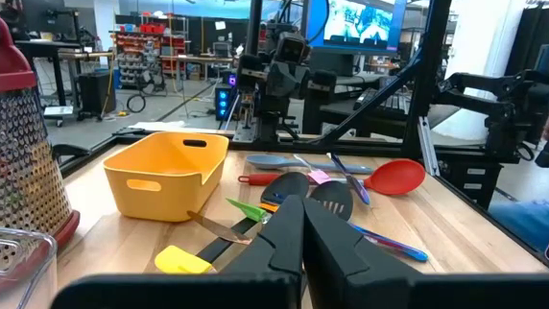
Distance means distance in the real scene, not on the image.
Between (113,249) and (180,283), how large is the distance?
0.384 metres

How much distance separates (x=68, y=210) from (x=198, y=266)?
181 millimetres

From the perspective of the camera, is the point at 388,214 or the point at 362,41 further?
the point at 362,41

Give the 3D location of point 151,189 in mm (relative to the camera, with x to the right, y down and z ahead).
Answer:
(-162, 46, 406)

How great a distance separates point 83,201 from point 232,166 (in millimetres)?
254

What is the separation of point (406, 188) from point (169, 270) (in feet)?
1.365

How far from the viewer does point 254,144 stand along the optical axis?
0.719 metres

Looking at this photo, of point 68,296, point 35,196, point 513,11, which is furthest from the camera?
point 513,11

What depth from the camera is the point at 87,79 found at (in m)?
3.275

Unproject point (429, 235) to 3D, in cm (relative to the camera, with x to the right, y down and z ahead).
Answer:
(21.5, 11.2, 42.9)

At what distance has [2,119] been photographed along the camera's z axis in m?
0.286

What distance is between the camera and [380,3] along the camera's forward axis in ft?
3.389

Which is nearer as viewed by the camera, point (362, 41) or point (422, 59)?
point (422, 59)

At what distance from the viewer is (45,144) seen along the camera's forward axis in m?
0.340

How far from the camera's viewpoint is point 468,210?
501 mm

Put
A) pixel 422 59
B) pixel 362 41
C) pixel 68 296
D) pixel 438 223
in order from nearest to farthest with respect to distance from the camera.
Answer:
pixel 68 296
pixel 438 223
pixel 422 59
pixel 362 41

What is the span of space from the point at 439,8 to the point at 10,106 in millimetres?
748

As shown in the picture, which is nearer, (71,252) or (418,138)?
(71,252)

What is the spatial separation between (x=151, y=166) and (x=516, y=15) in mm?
3702

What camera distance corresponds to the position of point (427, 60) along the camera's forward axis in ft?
2.267

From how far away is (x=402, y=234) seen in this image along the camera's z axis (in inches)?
16.89

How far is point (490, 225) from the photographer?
46.0 centimetres

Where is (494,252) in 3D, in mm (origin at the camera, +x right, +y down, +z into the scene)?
(284, 127, 398)
